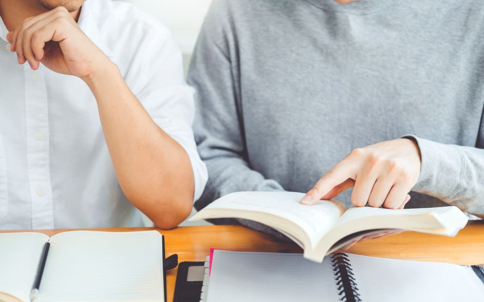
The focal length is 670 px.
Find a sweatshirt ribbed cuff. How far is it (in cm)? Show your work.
Position in the image: (439, 169)
Opposite edges: (427, 139), (449, 199)
Size in pixels = sqrt((449 - 427)^2 + (199 - 139)^2) = 64 px
True size ≈ 8.6 cm
Depth = focal length * true size / size in pixels = 670 * 8.6 / 64 = 90.0 cm
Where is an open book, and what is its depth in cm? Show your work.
Position in the image: (328, 218)
Opposite edges: (192, 217), (462, 226)
Size in pixels = sqrt((462 - 192)^2 + (226 - 217)^2) = 270 px
True size ≈ 29.0 cm
Depth = focal length * true size / size in pixels = 670 * 29.0 / 270 = 72.0 cm
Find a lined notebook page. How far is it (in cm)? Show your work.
Position in the image: (104, 266)
Opposite edges: (45, 270), (162, 264)
Size in pixels = sqrt((162 - 45)^2 + (270 - 264)^2) = 117 px
True size ≈ 14.0 cm
Depth = focal length * true size / size in pixels = 670 * 14.0 / 117 = 80.2 cm
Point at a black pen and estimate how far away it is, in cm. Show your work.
Position in the image: (39, 272)
Opposite edges: (32, 300), (48, 241)
Size in pixels = sqrt((48 - 32)^2 + (300 - 241)^2) = 61 px
True size ≈ 7.1 cm
Depth = focal length * true size / size in pixels = 670 * 7.1 / 61 = 78.0 cm
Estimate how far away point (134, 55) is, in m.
1.069
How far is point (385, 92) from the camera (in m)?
1.071
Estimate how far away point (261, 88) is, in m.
1.112
